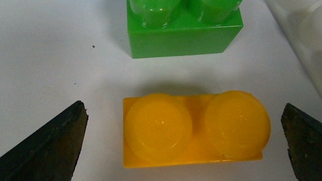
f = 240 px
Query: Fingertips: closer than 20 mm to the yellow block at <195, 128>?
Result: Yes
